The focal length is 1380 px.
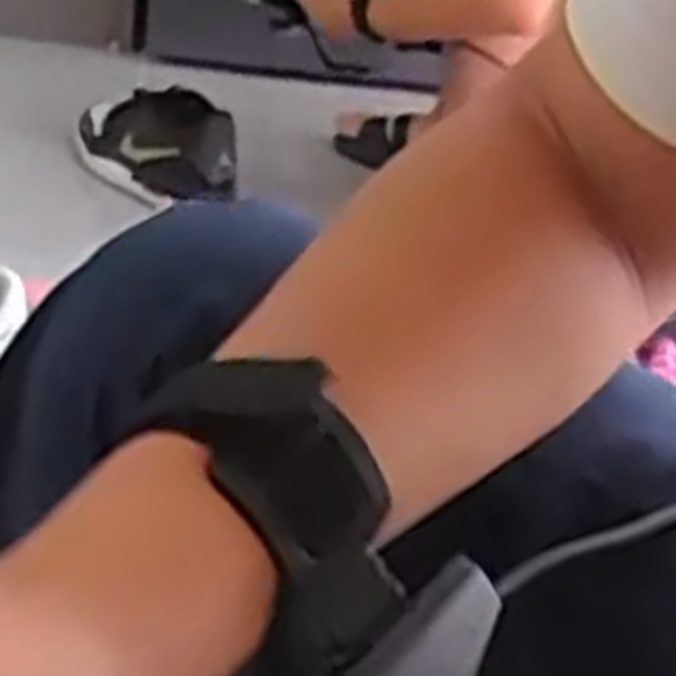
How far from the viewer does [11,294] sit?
122.7cm

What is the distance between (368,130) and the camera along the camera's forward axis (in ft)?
6.617

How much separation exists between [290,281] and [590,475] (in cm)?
10.6

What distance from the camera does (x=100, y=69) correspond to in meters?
2.209

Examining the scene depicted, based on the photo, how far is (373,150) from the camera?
78.80 inches

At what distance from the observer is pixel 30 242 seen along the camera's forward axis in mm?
1757

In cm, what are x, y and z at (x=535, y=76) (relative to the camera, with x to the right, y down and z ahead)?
(5.4, -7.2, 39.0)

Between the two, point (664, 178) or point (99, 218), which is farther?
point (99, 218)

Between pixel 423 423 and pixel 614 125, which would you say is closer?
pixel 423 423

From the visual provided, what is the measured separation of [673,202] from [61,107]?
6.181ft

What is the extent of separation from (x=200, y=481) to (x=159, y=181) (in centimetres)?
154.2

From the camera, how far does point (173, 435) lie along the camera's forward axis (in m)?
0.288

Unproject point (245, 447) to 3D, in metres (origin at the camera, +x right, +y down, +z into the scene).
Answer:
(-0.019, 0.023, 0.288)

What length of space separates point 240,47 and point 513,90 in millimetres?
1793

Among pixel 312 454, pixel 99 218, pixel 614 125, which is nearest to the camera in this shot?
pixel 312 454

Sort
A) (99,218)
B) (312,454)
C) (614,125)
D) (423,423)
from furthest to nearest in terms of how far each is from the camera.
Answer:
(99,218)
(614,125)
(423,423)
(312,454)

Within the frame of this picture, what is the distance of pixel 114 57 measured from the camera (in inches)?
88.02

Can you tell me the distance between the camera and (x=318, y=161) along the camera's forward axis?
6.625 feet

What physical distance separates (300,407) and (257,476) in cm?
1.7

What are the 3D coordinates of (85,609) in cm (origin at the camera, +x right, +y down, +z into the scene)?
(-4.3, 4.6, 23.2)

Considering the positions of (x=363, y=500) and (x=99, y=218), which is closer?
(x=363, y=500)

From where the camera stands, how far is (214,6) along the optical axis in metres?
2.199

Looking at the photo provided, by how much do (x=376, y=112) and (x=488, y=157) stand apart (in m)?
1.672
